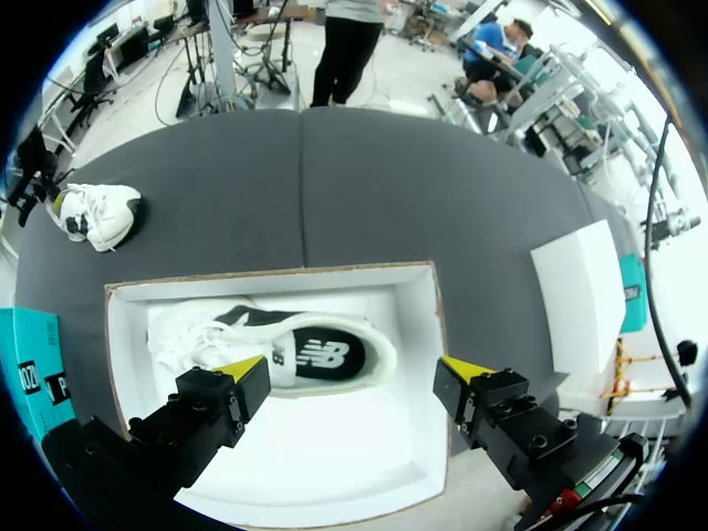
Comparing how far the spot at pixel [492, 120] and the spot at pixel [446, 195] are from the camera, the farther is the spot at pixel [492, 120].
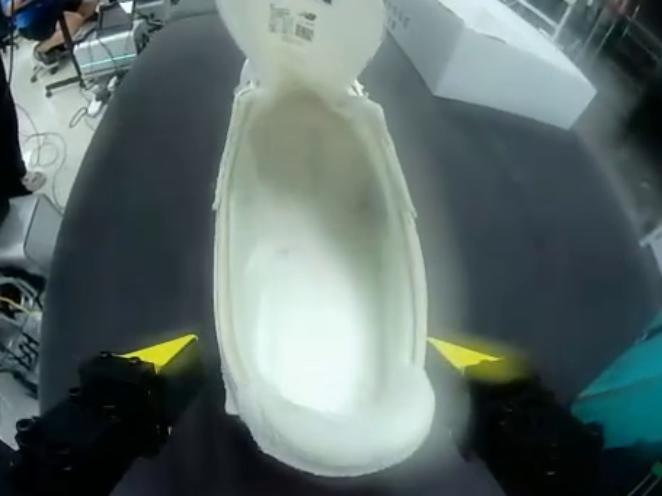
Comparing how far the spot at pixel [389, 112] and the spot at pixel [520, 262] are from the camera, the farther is the spot at pixel [389, 112].
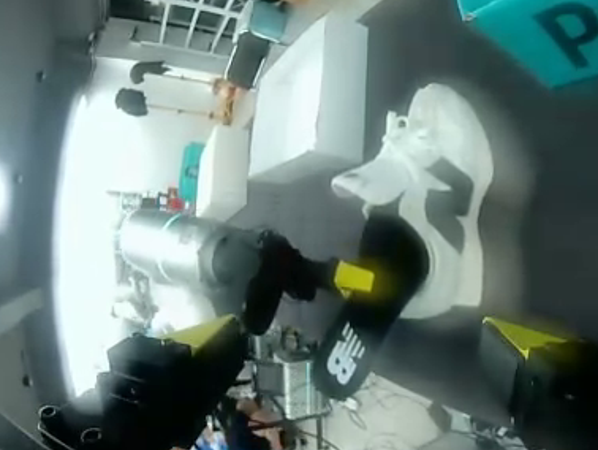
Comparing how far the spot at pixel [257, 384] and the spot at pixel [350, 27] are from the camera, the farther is the spot at pixel [257, 384].
